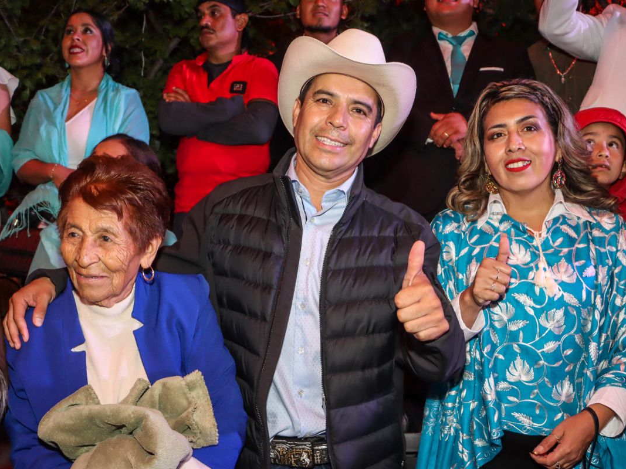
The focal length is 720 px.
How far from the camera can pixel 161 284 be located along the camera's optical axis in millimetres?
2447

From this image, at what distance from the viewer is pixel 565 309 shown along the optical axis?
2665 millimetres

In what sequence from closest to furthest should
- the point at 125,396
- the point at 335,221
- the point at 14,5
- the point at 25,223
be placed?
the point at 125,396
the point at 335,221
the point at 25,223
the point at 14,5

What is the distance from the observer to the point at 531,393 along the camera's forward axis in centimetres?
263

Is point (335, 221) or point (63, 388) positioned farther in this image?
point (335, 221)

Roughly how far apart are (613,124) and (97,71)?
2980mm

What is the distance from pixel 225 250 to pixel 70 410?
820 millimetres

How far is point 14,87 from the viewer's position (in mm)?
4596

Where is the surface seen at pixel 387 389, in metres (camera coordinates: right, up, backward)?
(0.27, -0.56, -2.59)

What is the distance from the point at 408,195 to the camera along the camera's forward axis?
4.05 m

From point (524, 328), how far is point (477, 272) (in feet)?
1.09

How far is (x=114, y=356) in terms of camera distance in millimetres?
2372

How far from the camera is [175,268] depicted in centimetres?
266

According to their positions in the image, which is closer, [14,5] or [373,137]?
[373,137]

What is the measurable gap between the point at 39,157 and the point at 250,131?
1237mm

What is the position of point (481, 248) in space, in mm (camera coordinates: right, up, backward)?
(666, -54, -2823)

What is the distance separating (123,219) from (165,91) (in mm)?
2220

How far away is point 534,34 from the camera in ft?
20.7

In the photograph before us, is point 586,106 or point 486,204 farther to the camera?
point 586,106

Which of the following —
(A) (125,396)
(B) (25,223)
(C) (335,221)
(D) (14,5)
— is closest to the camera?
(A) (125,396)

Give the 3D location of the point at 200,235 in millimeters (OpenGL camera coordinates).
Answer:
(-425, -5, -2705)

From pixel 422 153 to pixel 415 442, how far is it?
1.61 meters

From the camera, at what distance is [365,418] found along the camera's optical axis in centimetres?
249
